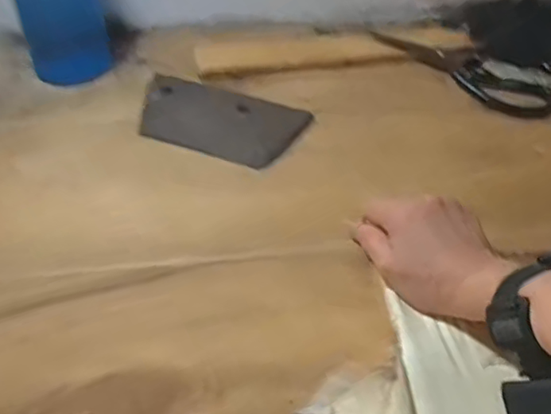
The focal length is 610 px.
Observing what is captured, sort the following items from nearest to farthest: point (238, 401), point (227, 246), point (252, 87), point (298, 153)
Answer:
point (238, 401) → point (227, 246) → point (298, 153) → point (252, 87)

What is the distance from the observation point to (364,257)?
50.8 centimetres

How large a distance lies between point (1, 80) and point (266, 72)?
0.907 ft

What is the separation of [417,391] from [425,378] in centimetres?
1.3

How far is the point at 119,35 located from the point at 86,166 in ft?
0.75

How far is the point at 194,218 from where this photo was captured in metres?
0.54

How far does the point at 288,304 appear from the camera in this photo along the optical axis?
48.4 centimetres

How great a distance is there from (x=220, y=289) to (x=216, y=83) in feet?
0.85

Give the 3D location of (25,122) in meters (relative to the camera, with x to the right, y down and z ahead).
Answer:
(-0.244, -0.083, 0.615)

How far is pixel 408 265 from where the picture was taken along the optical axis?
18.26 inches

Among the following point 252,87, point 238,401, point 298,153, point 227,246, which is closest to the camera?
point 238,401

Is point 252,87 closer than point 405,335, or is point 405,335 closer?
point 405,335

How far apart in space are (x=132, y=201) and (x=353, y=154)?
0.695 feet

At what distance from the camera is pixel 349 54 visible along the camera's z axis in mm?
696

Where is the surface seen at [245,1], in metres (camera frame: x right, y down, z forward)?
(-0.035, -0.241, 0.724)

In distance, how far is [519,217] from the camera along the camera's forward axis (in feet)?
1.83

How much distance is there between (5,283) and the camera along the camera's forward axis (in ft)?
1.61

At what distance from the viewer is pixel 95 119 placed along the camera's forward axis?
61.9 centimetres

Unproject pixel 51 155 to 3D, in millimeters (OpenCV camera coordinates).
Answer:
(-208, -48, 584)

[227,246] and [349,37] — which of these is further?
[349,37]

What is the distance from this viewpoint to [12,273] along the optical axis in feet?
1.62

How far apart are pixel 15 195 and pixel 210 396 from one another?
0.26 metres

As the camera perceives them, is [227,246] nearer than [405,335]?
No
